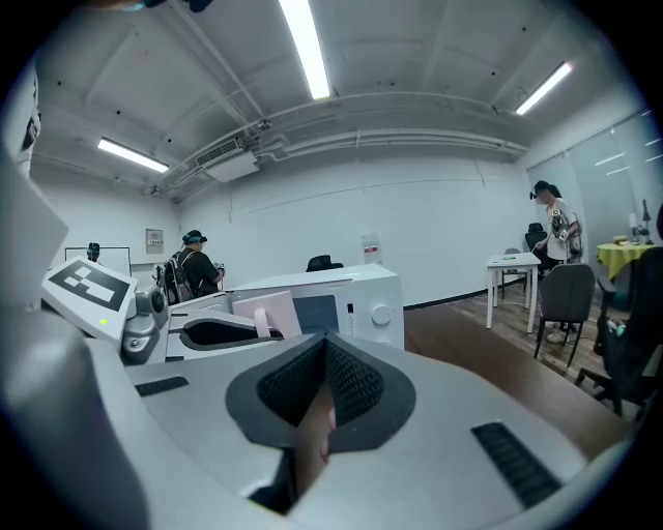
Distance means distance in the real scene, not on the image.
**Question:** how far between the point at (199, 202) and the point at (319, 165)
**Answer:** 2.93 meters

**Question:** I'm trying to tell which is farther from the camera, the point at (199, 202) or the point at (359, 223).
**Answer:** the point at (199, 202)

**Question:** whats closer to the camera the point at (201, 201) or the point at (319, 165)
**Answer:** the point at (319, 165)

**Question:** Let me check the distance from the point at (381, 197) to the point at (201, 201).
**Answer:** 3.90 meters

**Question:** Give the depth of the point at (377, 230) relative to the camera.
**Answer:** 2.43 meters

**Question:** What is the depth value of the point at (292, 176)?
**Answer:** 2.62 meters

